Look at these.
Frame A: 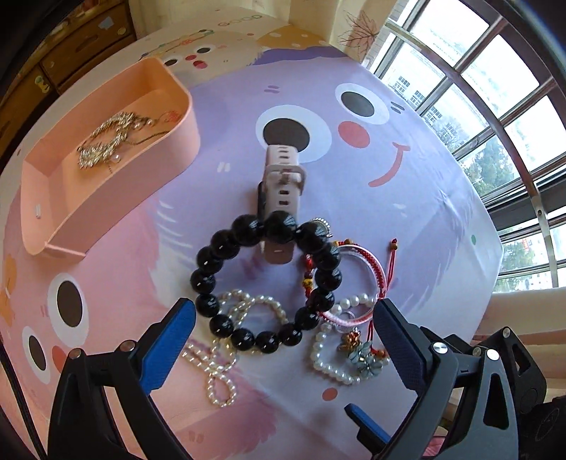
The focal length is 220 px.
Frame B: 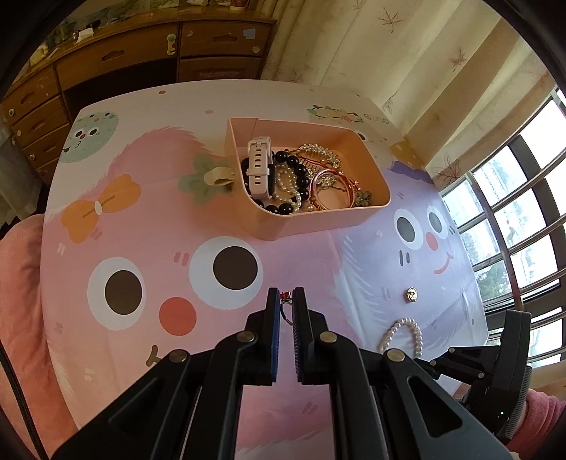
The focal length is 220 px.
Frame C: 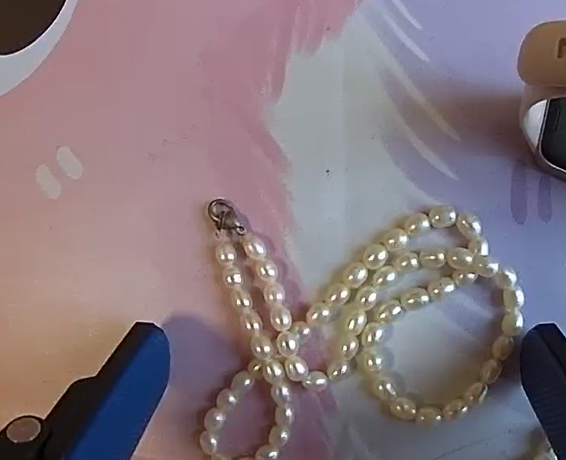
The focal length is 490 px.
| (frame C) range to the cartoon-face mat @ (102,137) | 13.3 cm |
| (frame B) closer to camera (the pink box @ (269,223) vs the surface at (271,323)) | The surface at (271,323) |
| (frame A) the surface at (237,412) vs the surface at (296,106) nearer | The surface at (237,412) |
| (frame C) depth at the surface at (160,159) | 13.0 cm |
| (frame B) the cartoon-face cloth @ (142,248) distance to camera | 17.8 cm |
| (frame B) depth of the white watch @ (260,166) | 18.4 cm |
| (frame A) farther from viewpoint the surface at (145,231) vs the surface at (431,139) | The surface at (431,139) |
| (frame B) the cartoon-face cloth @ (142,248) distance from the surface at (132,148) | 14.3 cm |
